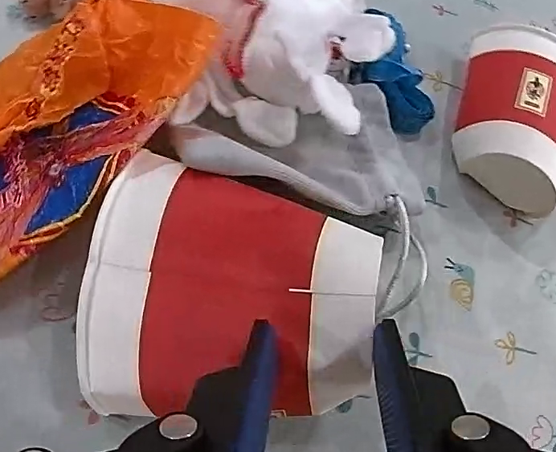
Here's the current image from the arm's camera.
range to the surface at (438,67):
0.245 m
camera depth of the surface at (30,54):
0.168 m
range to the surface at (263,120):
0.187 m
deeper object, the surface at (16,163) vs the surface at (132,319):
the surface at (16,163)
